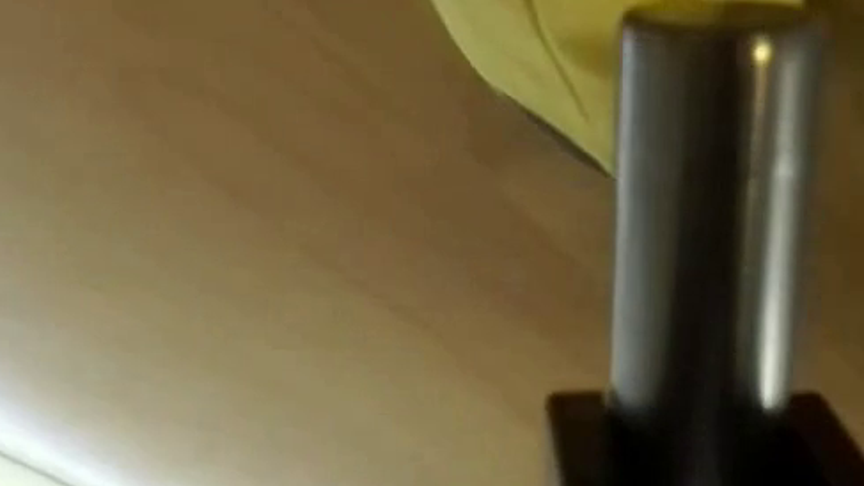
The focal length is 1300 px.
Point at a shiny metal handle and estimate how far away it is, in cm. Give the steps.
Location: (724, 57)
Endpoints: (613, 342), (790, 360)
Size in the image = √((790 - 613)² + (360 - 342)²) = 178 px
Real size ≈ 2.0 cm
Distance from the camera = focal length × real size / size in the image = 1300 × 2.0 / 178 = 14.6 cm
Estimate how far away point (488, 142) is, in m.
0.42
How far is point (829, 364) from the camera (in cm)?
53.3
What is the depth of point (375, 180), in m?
0.44
